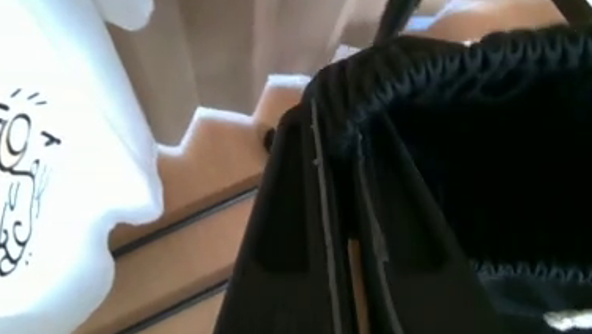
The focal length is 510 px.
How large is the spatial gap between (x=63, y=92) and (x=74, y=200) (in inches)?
6.71

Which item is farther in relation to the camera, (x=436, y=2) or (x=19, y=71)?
(x=436, y=2)

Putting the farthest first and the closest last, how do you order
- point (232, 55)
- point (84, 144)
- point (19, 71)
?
point (232, 55), point (84, 144), point (19, 71)

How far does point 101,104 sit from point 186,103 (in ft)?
1.58

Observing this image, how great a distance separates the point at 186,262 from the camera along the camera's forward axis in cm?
104.8

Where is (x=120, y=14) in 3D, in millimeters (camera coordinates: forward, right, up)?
(504, -176, 153)

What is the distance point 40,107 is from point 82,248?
25.5 cm

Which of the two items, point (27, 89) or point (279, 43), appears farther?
point (279, 43)

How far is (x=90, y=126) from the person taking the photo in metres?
0.55

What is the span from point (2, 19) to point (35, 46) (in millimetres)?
50

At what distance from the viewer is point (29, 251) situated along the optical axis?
1.661 ft

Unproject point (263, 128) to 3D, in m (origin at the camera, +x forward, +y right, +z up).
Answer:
(1.177, -0.074, 0.090)

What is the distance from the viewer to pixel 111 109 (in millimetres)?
585

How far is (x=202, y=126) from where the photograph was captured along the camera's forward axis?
3.773 ft

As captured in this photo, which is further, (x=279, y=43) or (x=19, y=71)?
(x=279, y=43)

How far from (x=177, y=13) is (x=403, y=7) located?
436 millimetres

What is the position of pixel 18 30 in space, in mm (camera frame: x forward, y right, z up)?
(386, -214, 105)

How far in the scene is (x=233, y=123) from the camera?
3.821 feet

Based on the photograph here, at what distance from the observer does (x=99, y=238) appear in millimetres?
715

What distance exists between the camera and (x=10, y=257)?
18.52 inches

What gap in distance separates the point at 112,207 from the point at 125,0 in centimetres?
32.2

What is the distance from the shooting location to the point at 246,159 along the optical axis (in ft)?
3.73

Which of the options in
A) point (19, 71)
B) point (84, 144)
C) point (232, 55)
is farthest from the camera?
point (232, 55)
